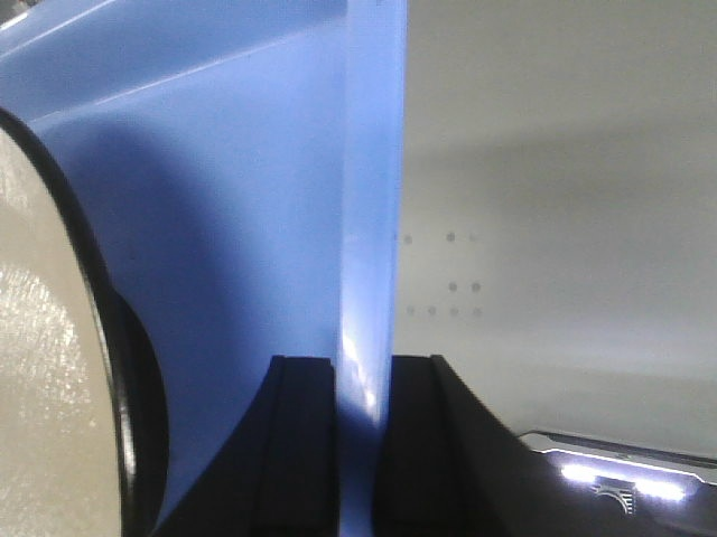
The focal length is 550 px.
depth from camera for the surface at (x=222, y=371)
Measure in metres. 0.168 m
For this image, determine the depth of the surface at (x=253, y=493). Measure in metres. 0.070 m
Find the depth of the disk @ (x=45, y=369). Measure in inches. 6.4 in
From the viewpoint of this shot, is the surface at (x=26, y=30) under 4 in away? No
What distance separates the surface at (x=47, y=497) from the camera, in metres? 0.162 m
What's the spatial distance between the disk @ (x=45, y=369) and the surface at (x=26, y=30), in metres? 0.110 m
